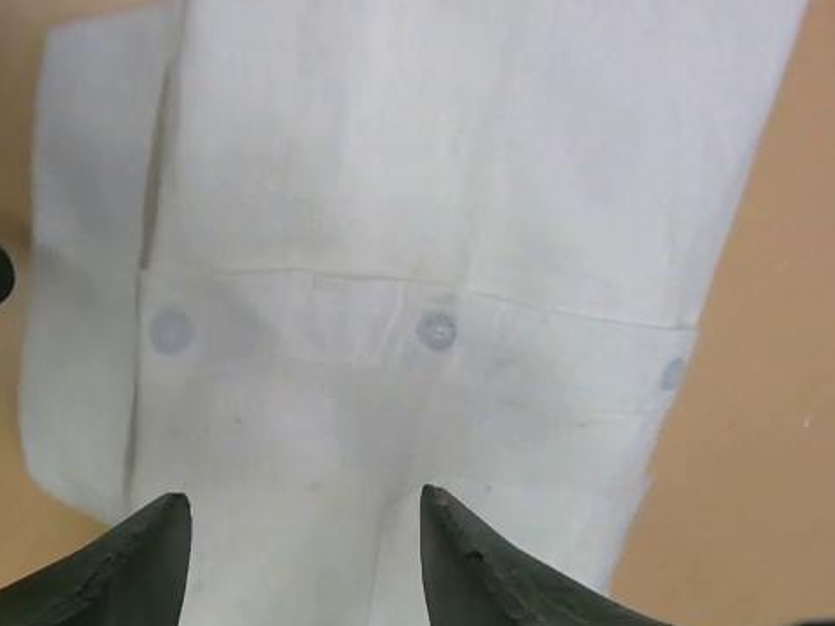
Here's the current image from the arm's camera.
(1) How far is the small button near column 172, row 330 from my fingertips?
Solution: The gap is 4.0 inches.
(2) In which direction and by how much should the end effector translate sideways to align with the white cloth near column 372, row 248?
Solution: Approximately 0.8 inches to the right.
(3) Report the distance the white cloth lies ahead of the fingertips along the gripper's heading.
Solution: It's 3.8 inches.
